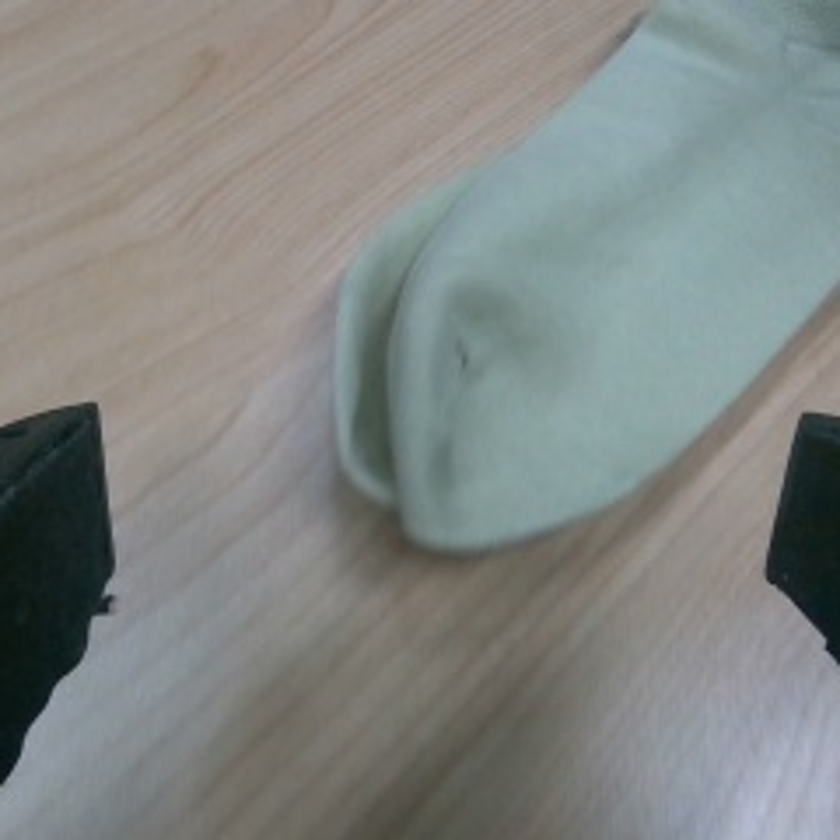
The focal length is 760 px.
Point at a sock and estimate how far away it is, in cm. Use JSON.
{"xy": [586, 288], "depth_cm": 16.3}
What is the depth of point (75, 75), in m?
0.209
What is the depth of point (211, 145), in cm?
19.5
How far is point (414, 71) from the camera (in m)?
0.211
